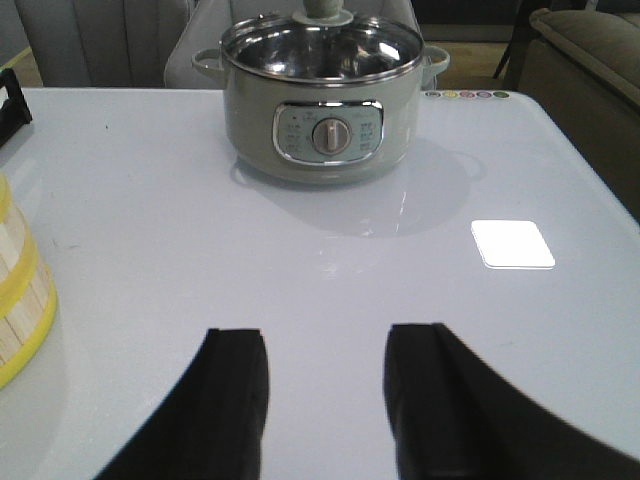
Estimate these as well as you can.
Tell me if the spot at (303, 454) is beyond 10 inches from the camera. Reply YES or NO. -> YES.
How far into the scene is the spot at (622, 110), counting from the camera? Reply in plain English. -> That's 45.3 inches.
How far into the scene is the spot at (108, 58), counting from the camera? Reply in plain English. -> Looks like 58.5 inches.
Along the viewing direction, how far away is the spot at (373, 244)? Reply in plain English. -> About 20.5 inches.
How far does the camera sit from the spot at (370, 184)? Reply in plain English. -> About 23.9 inches.
